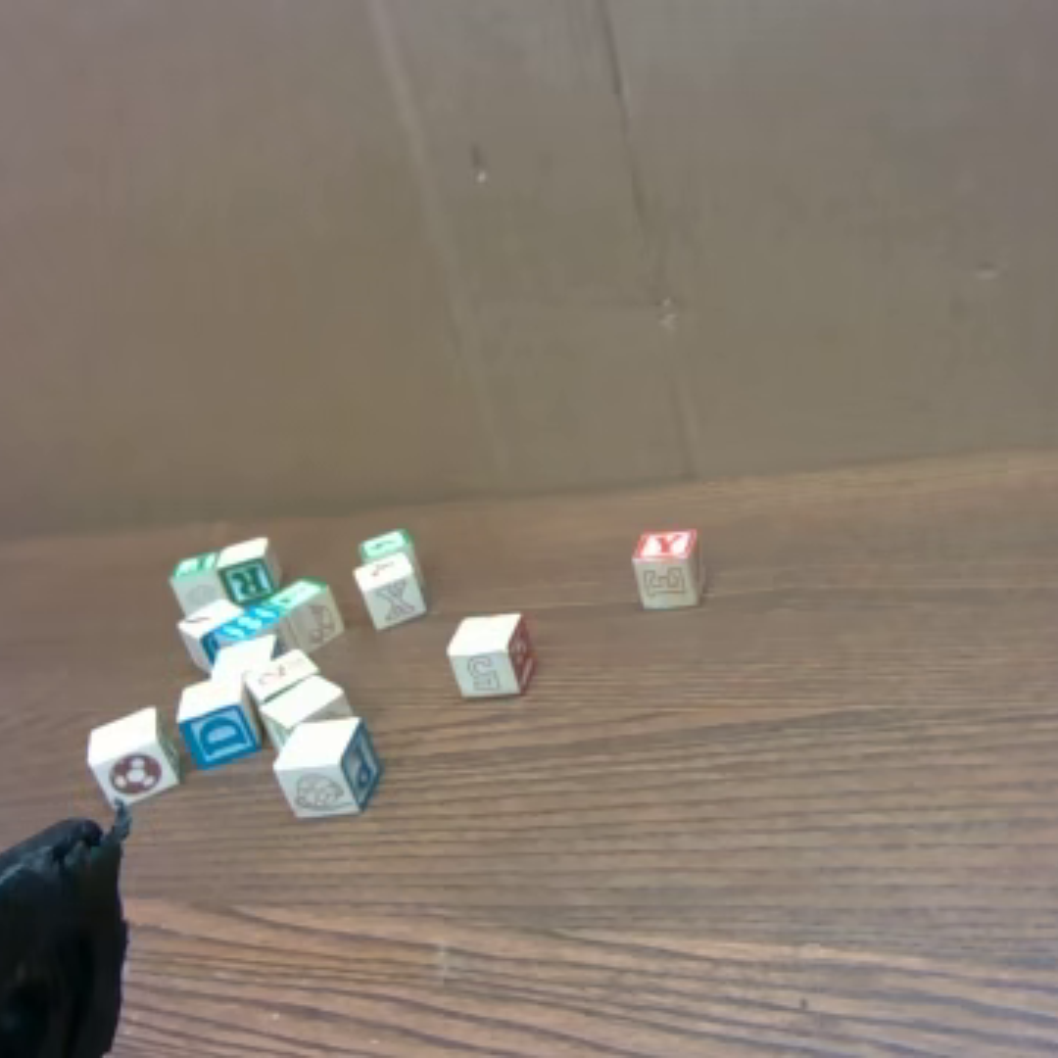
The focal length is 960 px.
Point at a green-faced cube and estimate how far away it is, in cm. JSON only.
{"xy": [251, 568], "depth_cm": 61.2}
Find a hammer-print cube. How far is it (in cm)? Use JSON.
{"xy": [668, 559], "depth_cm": 49.5}
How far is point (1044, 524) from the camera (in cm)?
50.4
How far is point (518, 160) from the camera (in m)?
0.587
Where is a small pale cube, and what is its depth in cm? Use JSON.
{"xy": [327, 768], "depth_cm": 39.4}
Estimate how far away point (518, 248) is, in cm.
61.4
